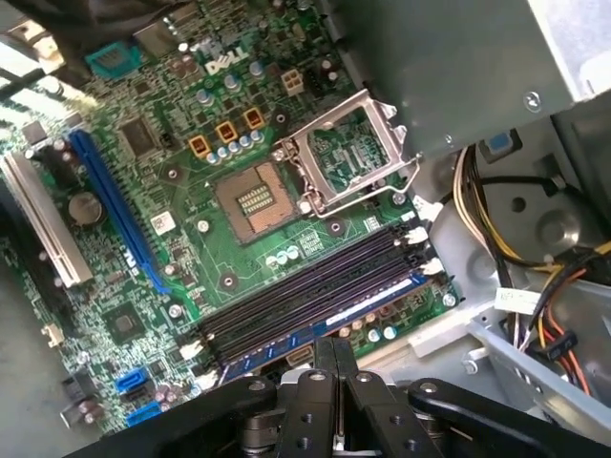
Estimate the distance that separates the spot at pixel (280, 298) and the ram at (329, 320). (Unit: centimetres) Leave out the unit. -> 3.5
Estimate the distance that separates the spot at pixel (528, 354) and the open processor socket at (348, 157). (Unit: centimetres) Leave out the unit. -> 16.0
Estimate the distance that separates the spot at pixel (556, 365) and the spot at pixel (246, 298). (Unit: centimetres) Leave out the unit. -> 20.3
Estimate the distance that separates the spot at pixel (104, 288) and the spot at pixel (567, 130). (Unit: centimetres) Leave out the unit. -> 31.0
